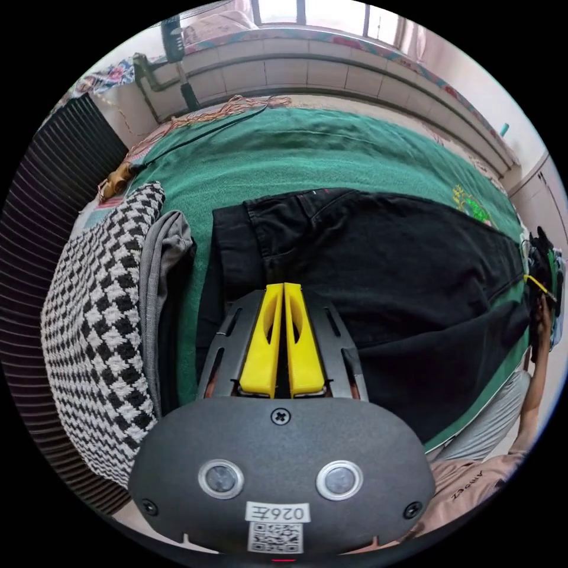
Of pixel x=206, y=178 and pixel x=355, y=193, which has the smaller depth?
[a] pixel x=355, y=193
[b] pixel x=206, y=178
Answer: [a] pixel x=355, y=193
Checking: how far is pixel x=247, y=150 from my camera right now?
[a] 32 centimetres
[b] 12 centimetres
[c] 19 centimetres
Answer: [a] 32 centimetres
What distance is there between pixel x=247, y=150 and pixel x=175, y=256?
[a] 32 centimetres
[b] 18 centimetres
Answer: [a] 32 centimetres
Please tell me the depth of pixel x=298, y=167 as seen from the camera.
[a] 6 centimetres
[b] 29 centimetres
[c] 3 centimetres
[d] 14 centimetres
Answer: [b] 29 centimetres
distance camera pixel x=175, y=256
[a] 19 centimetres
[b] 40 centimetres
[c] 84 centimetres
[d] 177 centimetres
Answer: [a] 19 centimetres
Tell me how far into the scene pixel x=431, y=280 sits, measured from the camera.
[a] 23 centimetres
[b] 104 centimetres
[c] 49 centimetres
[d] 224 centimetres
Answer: [a] 23 centimetres
